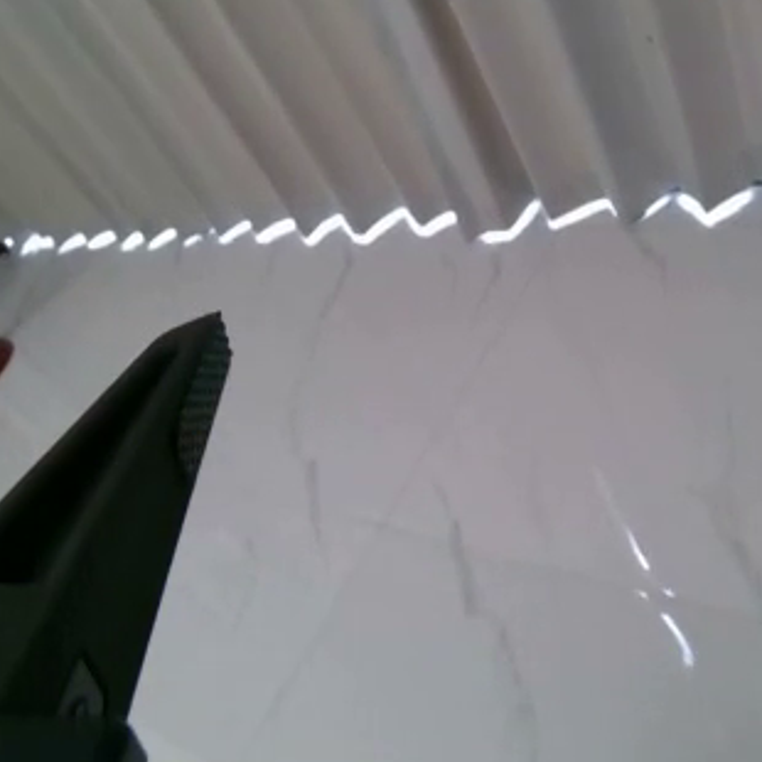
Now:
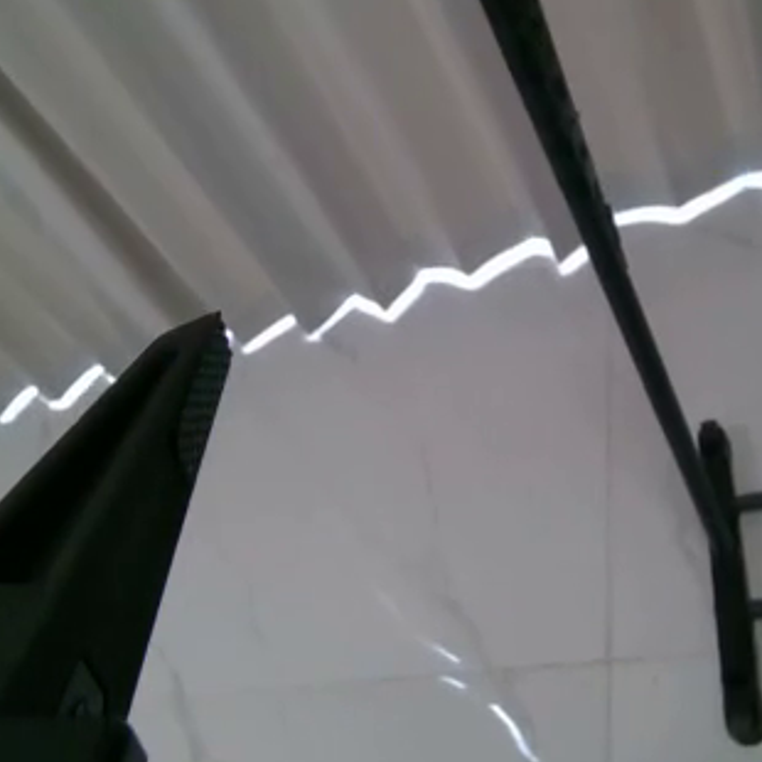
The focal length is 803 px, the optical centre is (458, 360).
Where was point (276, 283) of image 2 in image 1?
[607, 164]
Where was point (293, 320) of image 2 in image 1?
[607, 205]
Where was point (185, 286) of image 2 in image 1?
[514, 153]
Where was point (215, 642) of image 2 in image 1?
[494, 505]
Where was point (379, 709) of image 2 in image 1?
[649, 617]
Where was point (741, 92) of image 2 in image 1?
out of view
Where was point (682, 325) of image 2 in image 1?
out of view
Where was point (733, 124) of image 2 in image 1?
out of view
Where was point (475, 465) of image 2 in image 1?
out of view
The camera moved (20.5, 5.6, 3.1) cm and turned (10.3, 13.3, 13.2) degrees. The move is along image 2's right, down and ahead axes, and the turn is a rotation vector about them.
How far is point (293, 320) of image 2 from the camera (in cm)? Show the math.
In image 1: (607, 205)
Lens distortion: small
Corrected for the turn = (607, 205) rotated by (-10.3, -13.3, -13.2) degrees = (397, 344)
Disparity in x = 397 − 293 = 104 px
Pixels from centre = 397 − 458 = -61 px
Depth = (focal length × move right − pixels from centre × move ahead) ÷ disparity = (803 × 20.5 − (-61) × 3.1) ÷ 104 = (16461.5 − (-189.1)) ÷ 104 = 16650.6 ÷ 104 = 160.1 cm
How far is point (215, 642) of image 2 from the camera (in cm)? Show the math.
In image 1: (494, 505)
Lens distortion: small
Corrected for the turn = (494, 505) rotated by (-10.3, -13.3, -13.2) degrees = (356, 672)
Disparity in x = 356 − 215 = 141 px
Pixels from centre = 356 − 458 = -102 px
Depth = (focal length × move right − pixels from centre × move ahead) ÷ disparity = (803 × 20.5 − (-102) × 3.1) ÷ 141 = (16461.5 − (-316.2)) ÷ 141 = 16777.7 ÷ 141 = 119.0 cm
